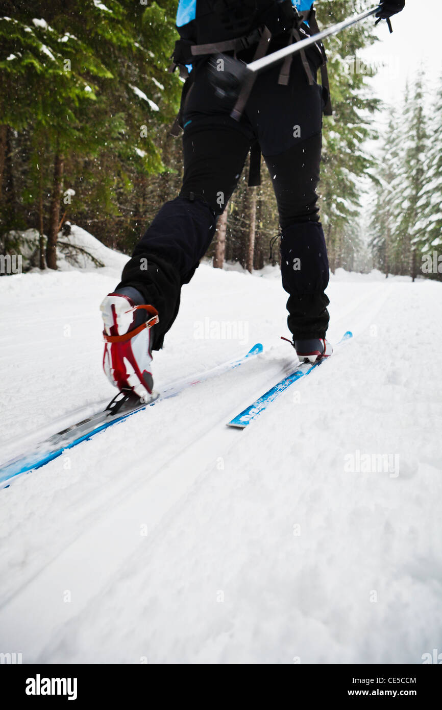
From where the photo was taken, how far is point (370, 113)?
53.4ft

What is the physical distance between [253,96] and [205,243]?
1.99 feet

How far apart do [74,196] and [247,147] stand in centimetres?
788

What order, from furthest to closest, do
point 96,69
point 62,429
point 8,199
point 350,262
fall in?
point 350,262, point 8,199, point 96,69, point 62,429

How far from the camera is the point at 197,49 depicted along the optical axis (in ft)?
4.63

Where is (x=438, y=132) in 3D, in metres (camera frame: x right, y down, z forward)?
(10.75, -10.98, 18.80)

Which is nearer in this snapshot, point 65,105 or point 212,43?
point 212,43

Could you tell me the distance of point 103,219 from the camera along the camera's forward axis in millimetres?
12203

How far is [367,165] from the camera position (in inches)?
652

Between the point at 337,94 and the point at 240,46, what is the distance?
8.93 meters

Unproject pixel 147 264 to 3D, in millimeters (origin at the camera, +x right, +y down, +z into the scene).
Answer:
(-233, -288, 1211)

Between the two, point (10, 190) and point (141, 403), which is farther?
point (10, 190)

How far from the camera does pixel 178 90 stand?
19.9ft

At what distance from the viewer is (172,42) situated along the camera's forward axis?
5.52 meters

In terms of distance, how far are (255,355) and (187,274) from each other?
2.98 feet

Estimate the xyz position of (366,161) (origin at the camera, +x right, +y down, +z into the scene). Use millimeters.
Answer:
(6275, -8319, 16391)

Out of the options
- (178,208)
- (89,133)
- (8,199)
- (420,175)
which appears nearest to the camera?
(178,208)

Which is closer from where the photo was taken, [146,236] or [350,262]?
[146,236]

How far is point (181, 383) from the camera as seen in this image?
62.4 inches

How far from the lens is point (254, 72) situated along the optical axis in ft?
4.44

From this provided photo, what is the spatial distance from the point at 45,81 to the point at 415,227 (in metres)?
20.7

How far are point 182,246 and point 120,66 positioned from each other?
6656mm

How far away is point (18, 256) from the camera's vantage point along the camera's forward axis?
23.0 ft
